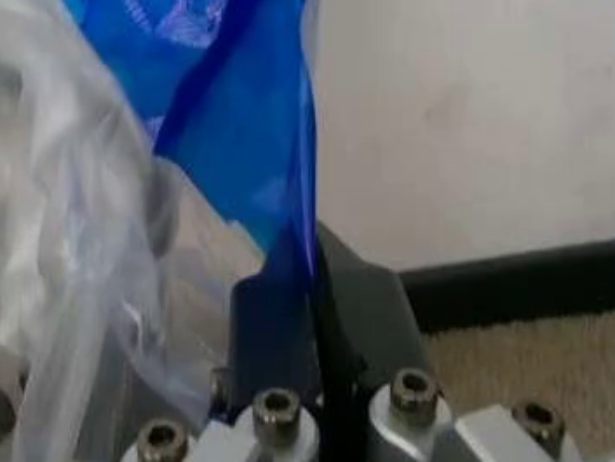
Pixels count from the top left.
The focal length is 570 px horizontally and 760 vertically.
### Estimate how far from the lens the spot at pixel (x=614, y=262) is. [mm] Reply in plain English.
Looking through the camera, the spot at pixel (x=614, y=262) is about 482 millimetres away.

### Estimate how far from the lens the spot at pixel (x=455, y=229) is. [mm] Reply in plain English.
Looking through the camera, the spot at pixel (x=455, y=229) is about 457 millimetres away.

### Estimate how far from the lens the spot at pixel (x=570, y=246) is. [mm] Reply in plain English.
Looking through the camera, the spot at pixel (x=570, y=246) is about 478 millimetres away.

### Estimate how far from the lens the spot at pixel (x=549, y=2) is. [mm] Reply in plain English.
Looking through the camera, the spot at pixel (x=549, y=2) is about 390 millimetres away.

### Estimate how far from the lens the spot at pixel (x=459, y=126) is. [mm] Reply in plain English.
Looking through the camera, the spot at pixel (x=459, y=126) is about 420 millimetres away.

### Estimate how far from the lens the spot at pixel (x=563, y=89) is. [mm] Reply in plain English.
Looking through the camera, the spot at pixel (x=563, y=89) is about 418 millimetres away.

